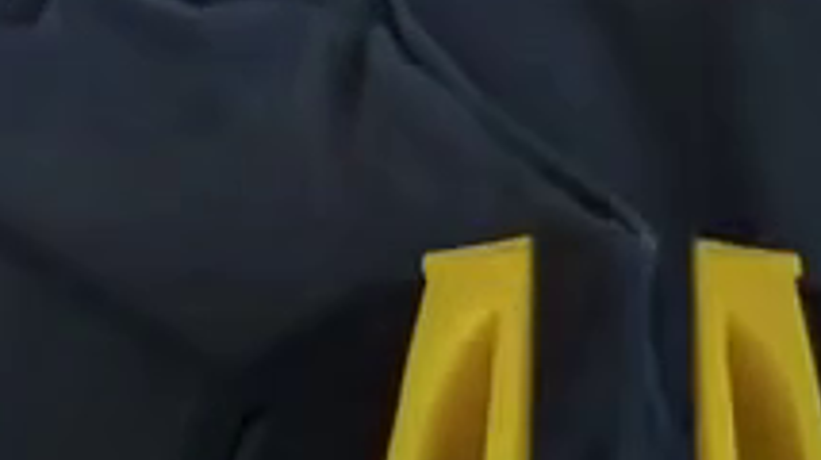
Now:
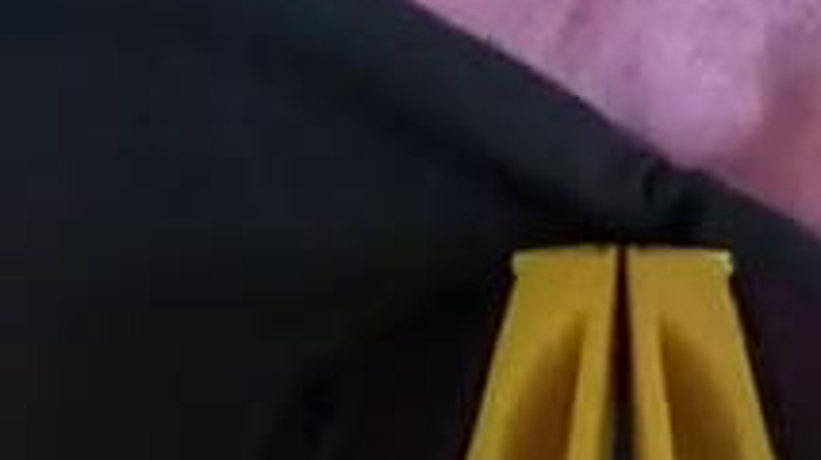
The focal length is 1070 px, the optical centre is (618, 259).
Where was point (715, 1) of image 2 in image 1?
out of view
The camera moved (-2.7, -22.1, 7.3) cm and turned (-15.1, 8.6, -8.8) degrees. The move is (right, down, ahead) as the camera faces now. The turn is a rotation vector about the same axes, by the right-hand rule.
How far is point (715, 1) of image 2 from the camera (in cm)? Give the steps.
Match in image 1: out of view, so can't triangulate
Estimated depth ≈ 15.2 cm
